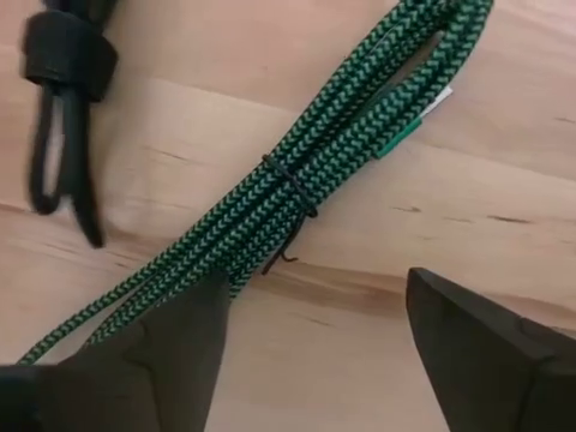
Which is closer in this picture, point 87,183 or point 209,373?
point 209,373

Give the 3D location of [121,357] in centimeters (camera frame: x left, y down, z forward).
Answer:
(2.5, 2.1, 5.8)

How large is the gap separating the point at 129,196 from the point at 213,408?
7.1cm

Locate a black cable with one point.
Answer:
(66, 109)

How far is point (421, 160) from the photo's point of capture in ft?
0.382

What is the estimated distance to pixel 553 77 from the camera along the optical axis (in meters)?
0.115

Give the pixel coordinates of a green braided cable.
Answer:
(300, 180)

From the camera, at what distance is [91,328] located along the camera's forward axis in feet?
0.391

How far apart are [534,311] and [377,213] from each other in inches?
2.30

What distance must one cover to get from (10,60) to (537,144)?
0.158 meters

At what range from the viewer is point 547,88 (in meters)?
0.115

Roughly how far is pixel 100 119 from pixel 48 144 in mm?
17

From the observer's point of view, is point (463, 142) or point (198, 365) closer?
point (198, 365)

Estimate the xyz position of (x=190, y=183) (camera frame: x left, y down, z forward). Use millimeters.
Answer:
(29, -10, 116)

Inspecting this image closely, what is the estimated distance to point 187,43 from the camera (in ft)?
0.370

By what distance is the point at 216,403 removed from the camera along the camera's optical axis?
122 mm

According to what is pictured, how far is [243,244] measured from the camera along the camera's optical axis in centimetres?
11.1

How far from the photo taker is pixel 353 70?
0.105 metres

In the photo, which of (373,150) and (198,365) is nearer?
(198,365)
